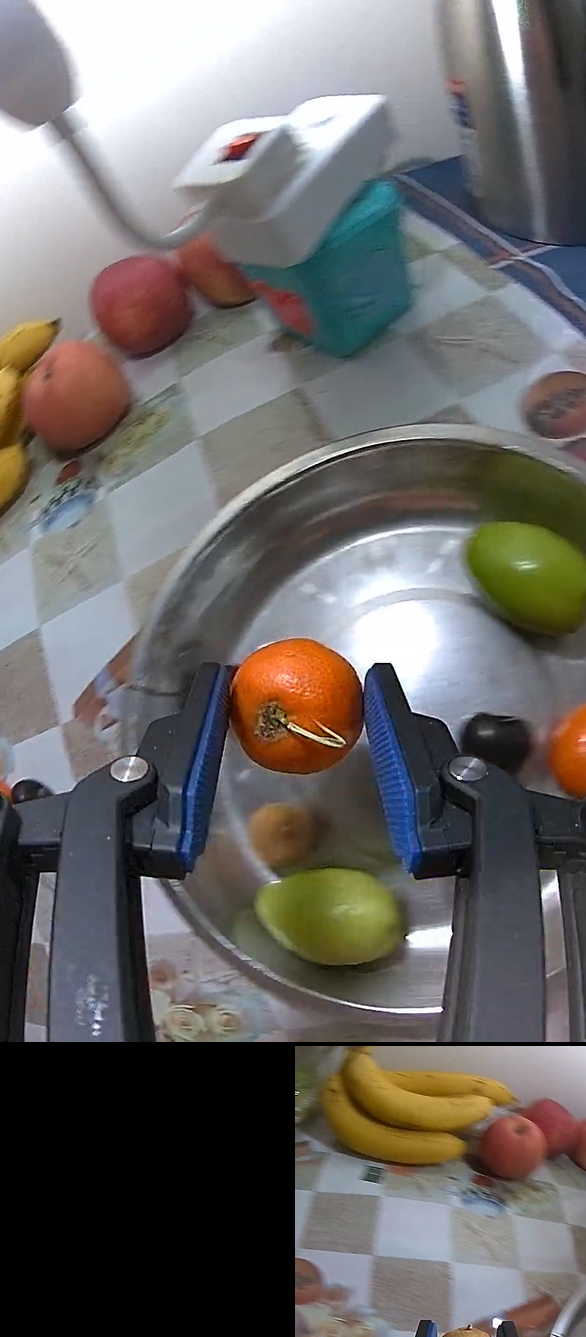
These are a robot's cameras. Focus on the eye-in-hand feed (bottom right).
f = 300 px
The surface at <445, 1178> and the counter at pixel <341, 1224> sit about 121 mm from each other.
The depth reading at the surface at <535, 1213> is 316 mm.
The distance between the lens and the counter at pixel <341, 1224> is 261 mm.
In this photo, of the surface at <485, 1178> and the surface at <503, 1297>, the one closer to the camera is the surface at <503, 1297>.
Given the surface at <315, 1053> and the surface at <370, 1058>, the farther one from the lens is the surface at <315, 1053>.
